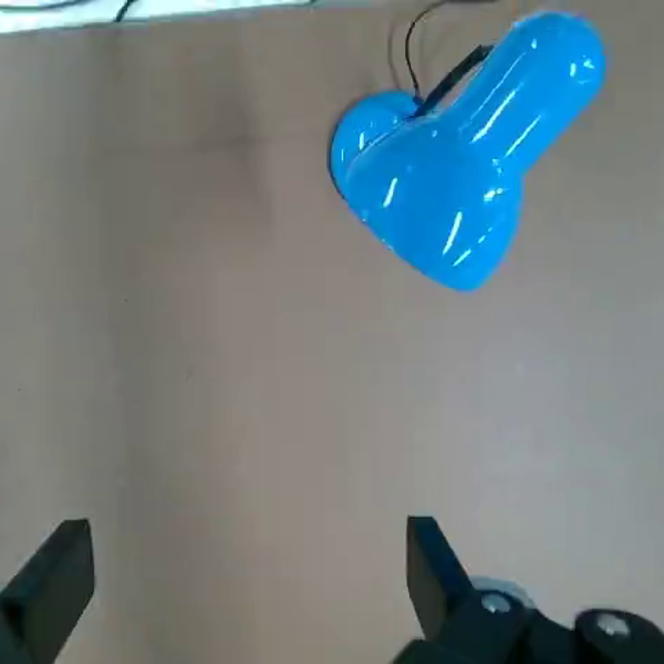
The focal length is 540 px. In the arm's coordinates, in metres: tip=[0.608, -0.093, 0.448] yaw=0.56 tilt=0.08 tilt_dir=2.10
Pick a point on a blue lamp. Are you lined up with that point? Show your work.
Blue lamp: at (462, 165)
Going straight down, the gripper lands at: (277, 369)
Gap right in the image ≈ 0.099 m
Gap up in the image ≈ 0.134 m
Image right, in the arm's axes = (cos(yaw), sin(yaw)) = (cos(0.56), sin(0.56)) = (0.847, 0.531)
Image up, in the arm's axes = (-sin(yaw), cos(yaw)) = (-0.531, 0.847)
Move = gap right × image right + gap up × image up = 0.099 × (0.847, 0.531) + 0.134 × (-0.531, 0.847) = (0.013, 0.166) m
Target = tip + move = (0.608, -0.093) + (0.013, 0.166) = (0.621, 0.073) m
Length of the move = √(0.013² + 0.166²) = 0.167 m
Lined up (within 0.02 m)? 0.167 ≥ 0.02, so no
